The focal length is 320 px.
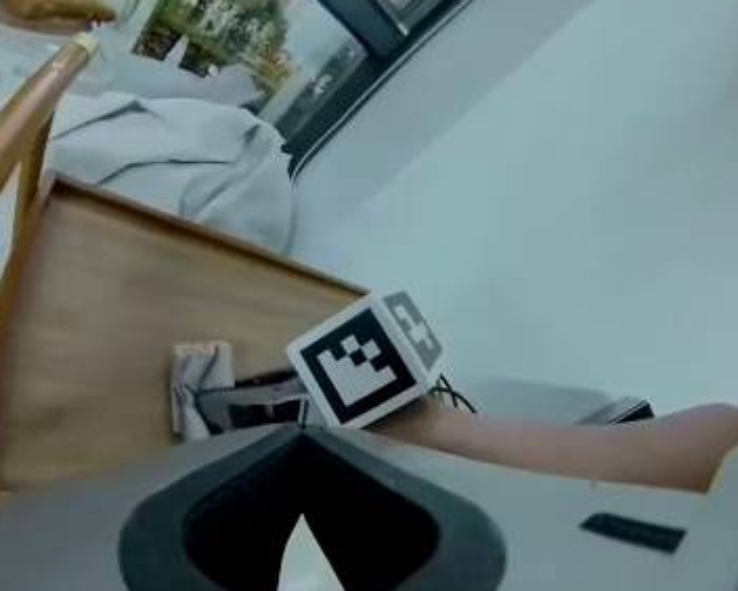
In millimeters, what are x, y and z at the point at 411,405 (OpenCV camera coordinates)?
(27, 66, 190)

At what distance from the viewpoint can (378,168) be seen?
63.6 cm

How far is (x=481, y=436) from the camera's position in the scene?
18.6 centimetres

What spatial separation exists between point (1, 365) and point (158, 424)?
12.9 centimetres

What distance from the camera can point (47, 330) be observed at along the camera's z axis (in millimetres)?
162

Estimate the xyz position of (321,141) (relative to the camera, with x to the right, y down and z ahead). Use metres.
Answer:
(-0.106, -0.385, 0.732)

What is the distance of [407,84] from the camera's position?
2.053 feet

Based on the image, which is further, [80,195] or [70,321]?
[80,195]

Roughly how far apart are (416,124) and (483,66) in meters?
0.18

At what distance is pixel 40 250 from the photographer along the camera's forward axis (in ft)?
0.57

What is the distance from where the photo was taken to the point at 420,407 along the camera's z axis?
0.626ft

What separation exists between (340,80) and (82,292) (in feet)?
2.59

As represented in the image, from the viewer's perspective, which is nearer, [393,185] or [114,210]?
[114,210]

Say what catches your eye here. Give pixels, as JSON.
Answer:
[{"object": "white wall", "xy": [602, 120]}]

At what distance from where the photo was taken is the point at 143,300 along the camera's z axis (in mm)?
248

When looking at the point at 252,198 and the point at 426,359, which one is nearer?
the point at 426,359

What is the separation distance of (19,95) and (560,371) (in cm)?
156.5

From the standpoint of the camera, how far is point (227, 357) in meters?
0.26
